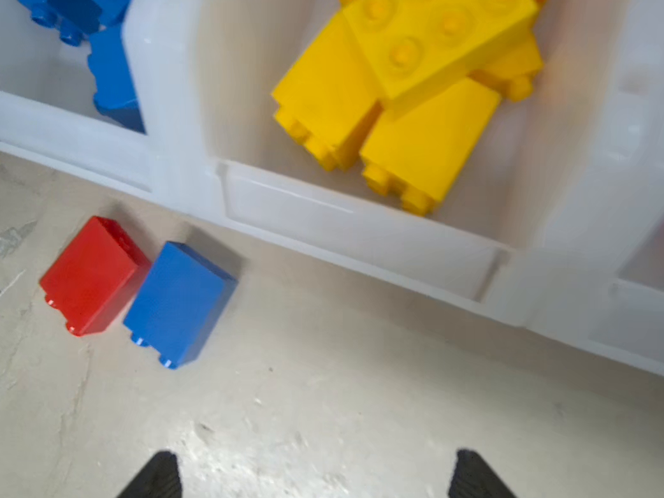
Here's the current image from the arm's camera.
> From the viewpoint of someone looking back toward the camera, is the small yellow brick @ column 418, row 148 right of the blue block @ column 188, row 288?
no
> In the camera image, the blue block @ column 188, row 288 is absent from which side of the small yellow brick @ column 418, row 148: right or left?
right
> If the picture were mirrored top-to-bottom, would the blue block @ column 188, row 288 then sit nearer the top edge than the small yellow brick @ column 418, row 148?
yes
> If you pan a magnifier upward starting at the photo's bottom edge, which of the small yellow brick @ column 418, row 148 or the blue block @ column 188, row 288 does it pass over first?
the blue block
